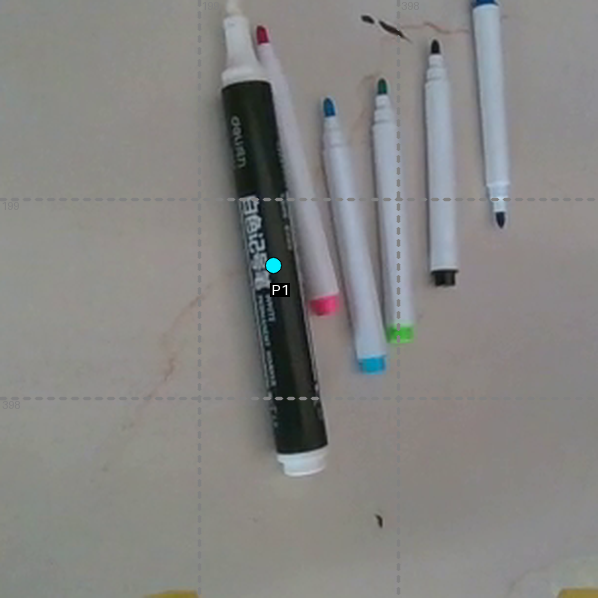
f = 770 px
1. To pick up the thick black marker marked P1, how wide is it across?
The width of the thick black marker marked P1 is 1.5cm.
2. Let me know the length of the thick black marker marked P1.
Taking its longest dimension, the thick black marker marked P1 measures about 14.1cm.
